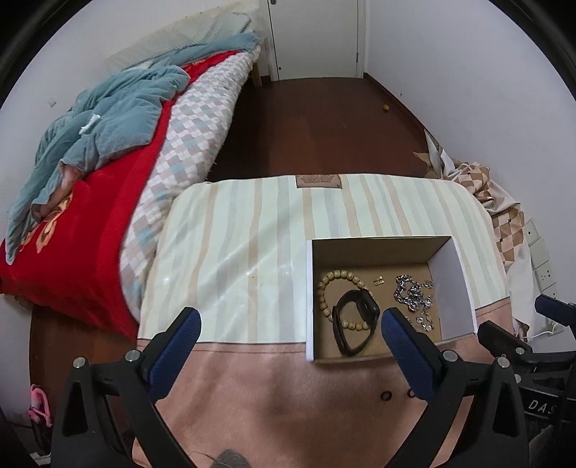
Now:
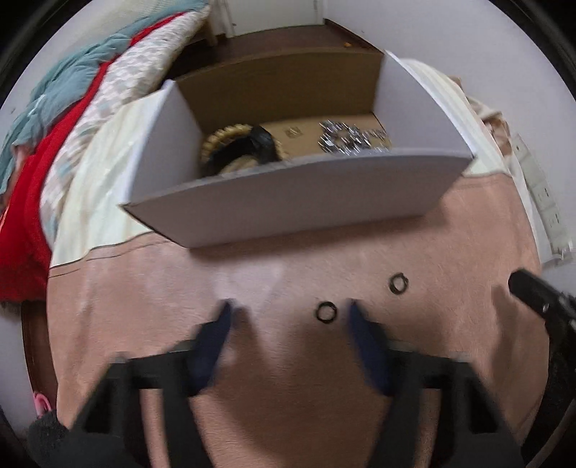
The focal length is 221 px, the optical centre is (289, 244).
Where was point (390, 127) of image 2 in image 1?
[436, 282]
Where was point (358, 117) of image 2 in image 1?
[418, 268]
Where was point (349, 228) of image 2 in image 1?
hidden
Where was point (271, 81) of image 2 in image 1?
[375, 250]
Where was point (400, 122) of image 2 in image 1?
[444, 286]
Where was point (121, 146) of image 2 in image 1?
[224, 245]
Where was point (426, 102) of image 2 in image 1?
[463, 290]
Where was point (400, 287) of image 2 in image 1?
hidden
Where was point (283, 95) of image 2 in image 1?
[378, 257]
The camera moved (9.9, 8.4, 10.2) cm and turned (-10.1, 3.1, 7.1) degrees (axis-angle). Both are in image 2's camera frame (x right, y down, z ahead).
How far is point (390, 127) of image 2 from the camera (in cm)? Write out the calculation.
In image 1: (436, 282)
Lens distortion: too large to triangulate
Depth by eye ≈ 15.8 cm
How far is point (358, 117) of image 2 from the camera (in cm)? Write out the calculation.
In image 1: (418, 268)
Lens distortion: too large to triangulate
Depth by eye ≈ 17.8 cm
